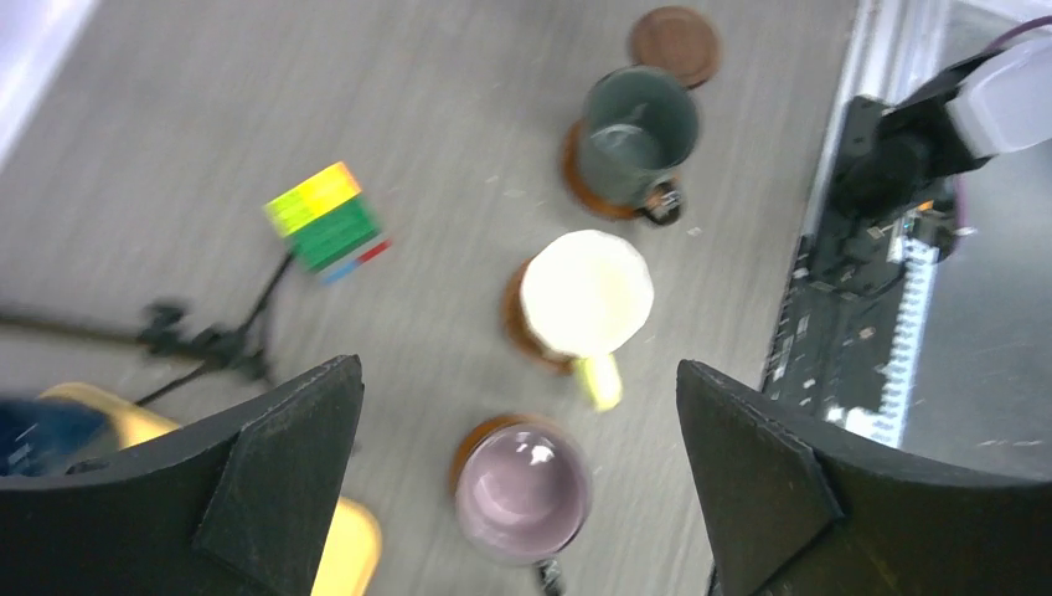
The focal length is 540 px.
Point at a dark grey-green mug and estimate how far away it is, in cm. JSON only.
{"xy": [640, 123], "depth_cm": 48.5}
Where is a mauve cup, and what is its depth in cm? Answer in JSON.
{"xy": [520, 487], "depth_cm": 42.5}
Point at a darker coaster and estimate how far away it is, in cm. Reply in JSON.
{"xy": [674, 40], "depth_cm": 52.8}
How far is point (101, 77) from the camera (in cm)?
49.3
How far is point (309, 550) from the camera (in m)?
0.113
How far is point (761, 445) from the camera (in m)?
0.095
